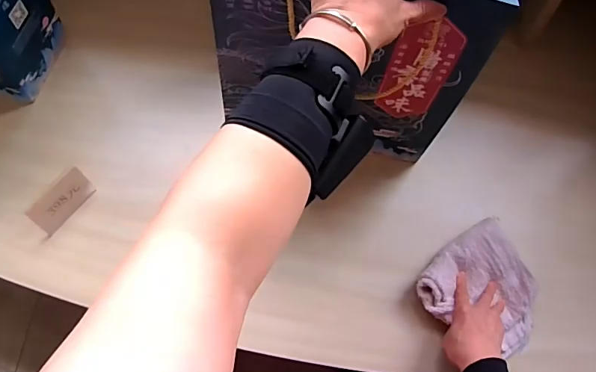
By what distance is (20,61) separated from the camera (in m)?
0.609

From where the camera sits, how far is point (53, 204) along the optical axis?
58.2cm

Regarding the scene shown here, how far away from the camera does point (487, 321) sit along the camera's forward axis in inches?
21.15

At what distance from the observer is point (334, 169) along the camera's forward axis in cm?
34.0

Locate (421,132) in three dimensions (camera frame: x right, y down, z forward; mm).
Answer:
(174, -70, 620)

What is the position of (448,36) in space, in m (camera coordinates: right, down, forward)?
(0.163, -0.147, 0.439)

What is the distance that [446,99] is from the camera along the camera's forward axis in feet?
1.759

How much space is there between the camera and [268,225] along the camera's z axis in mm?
259

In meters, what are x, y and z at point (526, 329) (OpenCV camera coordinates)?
(0.359, 0.213, 0.610)

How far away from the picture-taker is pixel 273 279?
1.997 feet

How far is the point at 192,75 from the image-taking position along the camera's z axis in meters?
0.815

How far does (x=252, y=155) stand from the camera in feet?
0.835
